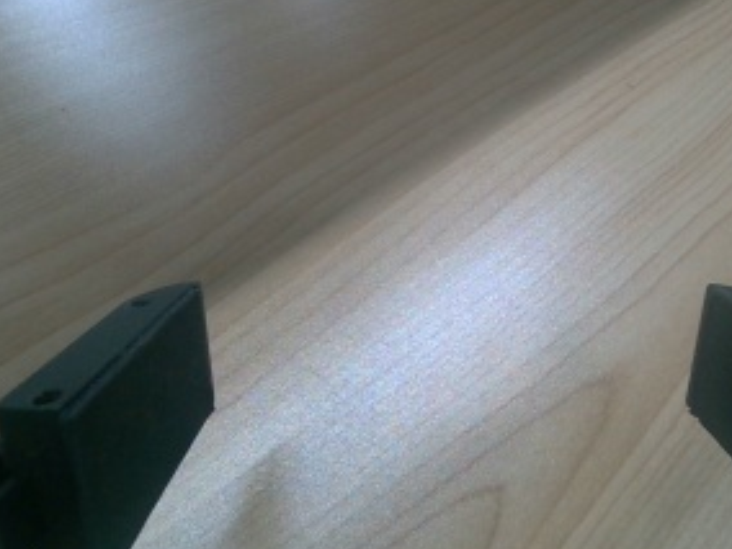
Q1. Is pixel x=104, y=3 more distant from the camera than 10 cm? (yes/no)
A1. yes

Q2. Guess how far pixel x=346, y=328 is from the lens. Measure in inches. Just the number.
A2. 5.6

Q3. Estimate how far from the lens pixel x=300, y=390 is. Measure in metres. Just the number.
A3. 0.133

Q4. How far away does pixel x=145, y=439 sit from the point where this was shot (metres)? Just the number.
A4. 0.076

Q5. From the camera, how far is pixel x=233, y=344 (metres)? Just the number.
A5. 0.140

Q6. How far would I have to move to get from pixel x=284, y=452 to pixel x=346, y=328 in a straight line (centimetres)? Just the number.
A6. 3.4

